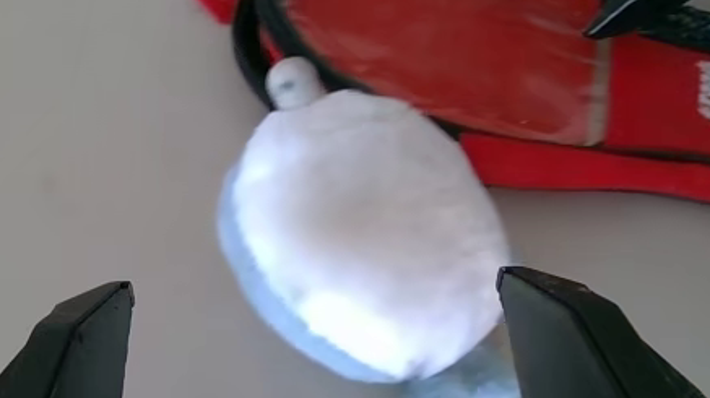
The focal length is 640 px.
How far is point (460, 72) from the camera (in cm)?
27.0
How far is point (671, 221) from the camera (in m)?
0.269
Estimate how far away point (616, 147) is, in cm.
24.6
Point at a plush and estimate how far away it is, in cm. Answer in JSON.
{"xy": [364, 246], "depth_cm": 17.1}
